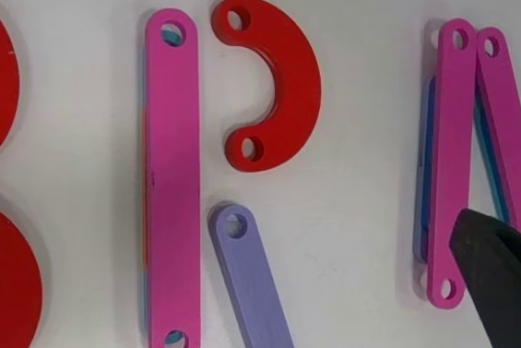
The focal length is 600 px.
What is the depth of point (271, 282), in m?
0.240
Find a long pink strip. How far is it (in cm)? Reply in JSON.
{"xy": [455, 54], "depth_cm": 26.7}
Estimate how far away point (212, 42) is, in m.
0.235
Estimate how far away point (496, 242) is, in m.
0.105
